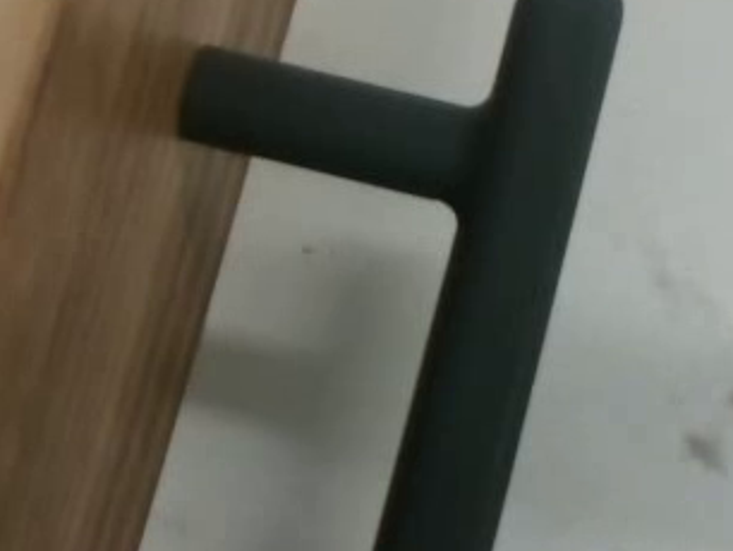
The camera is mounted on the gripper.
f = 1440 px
Could you estimate how far the point at (425,283) is from the camera? [centimeters] Answer: 26.2 cm
Of the point at (662,144) and the handle at pixel (487,362), which has the smaller depth? Answer: the handle at pixel (487,362)
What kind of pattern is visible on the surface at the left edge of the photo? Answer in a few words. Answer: Streaky wood grain
Quick check: how far is the handle at pixel (487,362) from the point at (425,283)? [centimeters] Answer: 9.7 cm
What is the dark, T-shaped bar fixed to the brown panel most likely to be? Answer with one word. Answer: Handle
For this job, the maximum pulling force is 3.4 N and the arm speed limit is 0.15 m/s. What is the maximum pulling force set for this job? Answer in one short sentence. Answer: The maximum pulling force is 3.4 N.
What distance separates the point at (662,144) from the point at (657,135)? [centimeters] Answer: 0.2 cm
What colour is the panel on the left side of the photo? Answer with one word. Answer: Brown
